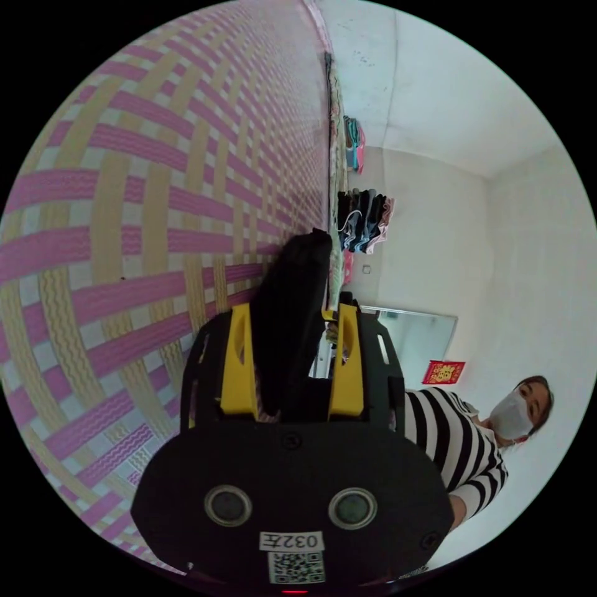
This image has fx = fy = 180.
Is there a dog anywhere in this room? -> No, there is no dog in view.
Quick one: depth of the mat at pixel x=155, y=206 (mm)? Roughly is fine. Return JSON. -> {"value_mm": 58}
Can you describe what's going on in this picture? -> A gripper with yellow-edged jaws holds something black and soft-looking over a pink and beige woven-pattern surface, while a person in a mask and striped top is nearby and folded clothes are stacked in the background.
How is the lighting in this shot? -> Fairly soft and even indoor light.
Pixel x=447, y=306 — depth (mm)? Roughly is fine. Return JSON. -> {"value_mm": 1816}
